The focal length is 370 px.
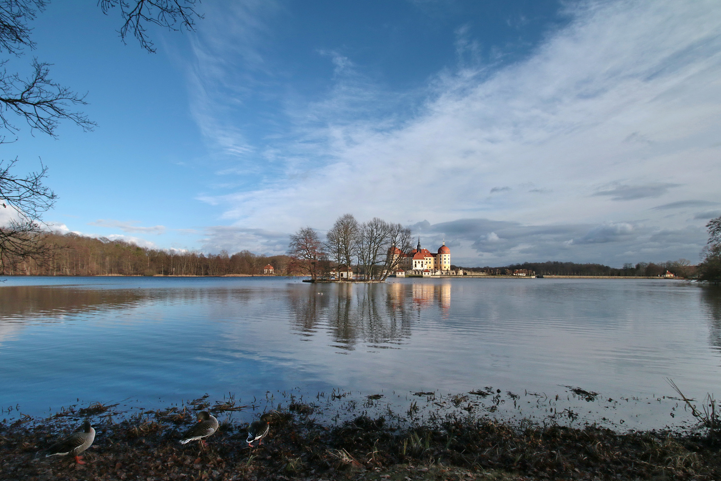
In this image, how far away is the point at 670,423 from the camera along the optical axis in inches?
230

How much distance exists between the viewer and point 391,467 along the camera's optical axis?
4095mm

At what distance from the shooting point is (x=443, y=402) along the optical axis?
6.66m

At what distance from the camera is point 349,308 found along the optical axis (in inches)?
933

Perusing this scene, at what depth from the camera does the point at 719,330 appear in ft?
49.4

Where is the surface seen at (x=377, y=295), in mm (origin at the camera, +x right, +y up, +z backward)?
(1711, -5549, -36386)

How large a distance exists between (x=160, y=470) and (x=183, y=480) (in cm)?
39

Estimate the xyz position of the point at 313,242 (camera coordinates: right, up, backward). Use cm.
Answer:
(-788, -54, -6171)

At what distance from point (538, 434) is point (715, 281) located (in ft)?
243

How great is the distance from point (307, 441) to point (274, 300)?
25335 millimetres

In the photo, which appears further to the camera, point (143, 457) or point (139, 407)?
point (139, 407)

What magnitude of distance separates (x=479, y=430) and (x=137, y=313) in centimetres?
2080

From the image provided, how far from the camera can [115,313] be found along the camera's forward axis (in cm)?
2021

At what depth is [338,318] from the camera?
19.0 m

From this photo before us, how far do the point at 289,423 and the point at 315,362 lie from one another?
4303mm

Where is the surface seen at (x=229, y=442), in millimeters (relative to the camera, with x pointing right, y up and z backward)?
(-1749, -2721, -4881)

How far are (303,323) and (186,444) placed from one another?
1230 centimetres

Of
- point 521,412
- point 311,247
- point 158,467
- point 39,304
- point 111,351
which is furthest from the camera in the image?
point 311,247

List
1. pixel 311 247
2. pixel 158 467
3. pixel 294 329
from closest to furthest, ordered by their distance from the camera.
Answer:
pixel 158 467 → pixel 294 329 → pixel 311 247

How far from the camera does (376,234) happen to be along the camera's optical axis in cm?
6795

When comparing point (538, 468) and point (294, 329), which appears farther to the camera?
point (294, 329)

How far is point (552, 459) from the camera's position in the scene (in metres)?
4.35

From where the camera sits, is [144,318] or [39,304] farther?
[39,304]
